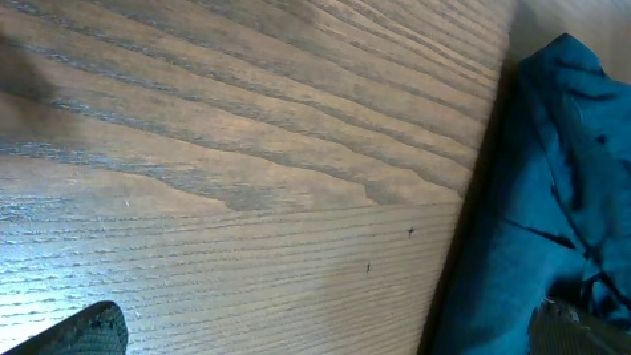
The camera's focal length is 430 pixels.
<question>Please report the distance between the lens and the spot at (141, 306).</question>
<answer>15.8 cm</answer>
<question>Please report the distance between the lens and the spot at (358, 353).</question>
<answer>25.3 cm</answer>
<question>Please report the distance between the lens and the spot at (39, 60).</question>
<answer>12.1 cm</answer>
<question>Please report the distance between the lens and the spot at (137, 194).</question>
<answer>14.8 cm</answer>
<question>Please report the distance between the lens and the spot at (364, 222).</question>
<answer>22.9 cm</answer>
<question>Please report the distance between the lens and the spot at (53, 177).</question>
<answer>13.1 cm</answer>
